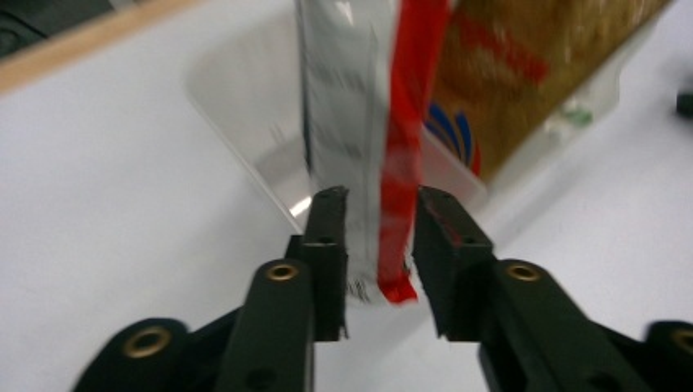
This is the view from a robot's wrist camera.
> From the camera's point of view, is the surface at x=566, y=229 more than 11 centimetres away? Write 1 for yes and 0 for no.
1
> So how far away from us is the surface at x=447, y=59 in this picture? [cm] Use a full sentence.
The camera is separated from the surface at x=447, y=59 by 18.6 centimetres.
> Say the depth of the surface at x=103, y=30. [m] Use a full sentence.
Looking through the camera, the surface at x=103, y=30 is about 0.324 metres away.
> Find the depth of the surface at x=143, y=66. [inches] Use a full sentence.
Looking through the camera, the surface at x=143, y=66 is about 11.2 inches away.
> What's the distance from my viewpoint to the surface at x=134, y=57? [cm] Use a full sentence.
The z-distance from the camera to the surface at x=134, y=57 is 28.8 centimetres.
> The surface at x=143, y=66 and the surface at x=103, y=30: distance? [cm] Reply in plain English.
Straight-line distance, the surface at x=143, y=66 to the surface at x=103, y=30: 8.6 centimetres.
